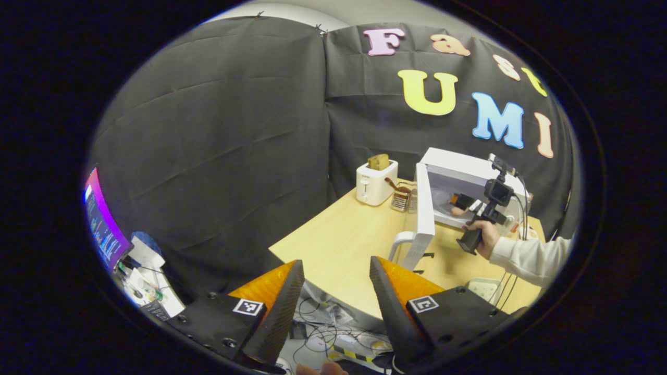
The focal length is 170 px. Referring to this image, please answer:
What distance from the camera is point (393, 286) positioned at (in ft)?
0.29

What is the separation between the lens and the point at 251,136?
26.43 inches

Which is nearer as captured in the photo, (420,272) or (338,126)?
(420,272)

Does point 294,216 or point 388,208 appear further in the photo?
point 294,216

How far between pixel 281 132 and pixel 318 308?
4.094 feet

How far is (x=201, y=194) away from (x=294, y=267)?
677 mm

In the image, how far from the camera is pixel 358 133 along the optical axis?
3.318ft

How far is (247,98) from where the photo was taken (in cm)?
57.6

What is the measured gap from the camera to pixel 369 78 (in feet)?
2.63

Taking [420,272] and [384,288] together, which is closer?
[384,288]

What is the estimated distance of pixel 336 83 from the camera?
2.934ft

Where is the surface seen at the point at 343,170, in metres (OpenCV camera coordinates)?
(0.069, -0.168, 1.182)

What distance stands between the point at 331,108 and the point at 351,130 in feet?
0.76

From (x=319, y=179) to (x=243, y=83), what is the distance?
0.83 metres

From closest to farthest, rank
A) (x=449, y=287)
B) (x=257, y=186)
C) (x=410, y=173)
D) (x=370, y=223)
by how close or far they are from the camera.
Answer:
1. (x=449, y=287)
2. (x=370, y=223)
3. (x=257, y=186)
4. (x=410, y=173)

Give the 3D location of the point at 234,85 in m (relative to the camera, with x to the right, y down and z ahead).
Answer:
(-0.440, -0.532, 0.490)

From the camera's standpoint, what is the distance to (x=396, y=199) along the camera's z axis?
27.73 inches

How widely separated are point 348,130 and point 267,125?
21.03 inches

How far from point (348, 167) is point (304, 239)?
0.73 meters

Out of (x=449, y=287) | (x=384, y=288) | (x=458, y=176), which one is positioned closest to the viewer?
(x=384, y=288)

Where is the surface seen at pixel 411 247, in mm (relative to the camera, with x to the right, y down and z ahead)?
(143, 118, 264)

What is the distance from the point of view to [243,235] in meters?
0.76

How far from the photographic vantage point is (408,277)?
0.10 metres
